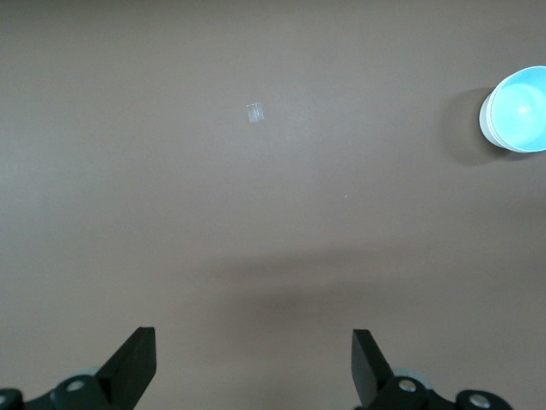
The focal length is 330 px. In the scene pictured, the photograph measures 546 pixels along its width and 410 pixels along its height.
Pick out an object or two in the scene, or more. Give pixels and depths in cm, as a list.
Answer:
- blue bowl (522, 109): 51.1 cm

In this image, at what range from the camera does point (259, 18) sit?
1.749 ft

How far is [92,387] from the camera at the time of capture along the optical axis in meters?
0.10

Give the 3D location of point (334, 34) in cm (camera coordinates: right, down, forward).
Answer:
(9.7, -26.9, 52.7)

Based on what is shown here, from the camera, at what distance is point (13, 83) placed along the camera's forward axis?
576 millimetres

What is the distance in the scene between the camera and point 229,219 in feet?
1.87

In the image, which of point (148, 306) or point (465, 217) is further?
point (148, 306)

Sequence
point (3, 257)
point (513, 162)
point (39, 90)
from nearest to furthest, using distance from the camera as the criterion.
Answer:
point (513, 162) → point (39, 90) → point (3, 257)

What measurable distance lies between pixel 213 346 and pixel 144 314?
0.456 ft

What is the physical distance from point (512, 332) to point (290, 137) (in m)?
0.50

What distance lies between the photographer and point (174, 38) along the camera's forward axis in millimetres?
546

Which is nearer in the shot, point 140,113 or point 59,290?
point 140,113

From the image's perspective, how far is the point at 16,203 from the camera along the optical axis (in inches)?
23.56

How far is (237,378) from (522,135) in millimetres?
627

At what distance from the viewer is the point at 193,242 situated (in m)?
0.58

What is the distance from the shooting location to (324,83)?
1.756 feet

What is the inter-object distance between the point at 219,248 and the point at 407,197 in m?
0.33

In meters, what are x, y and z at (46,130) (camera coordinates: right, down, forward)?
(-0.393, -0.129, 0.580)
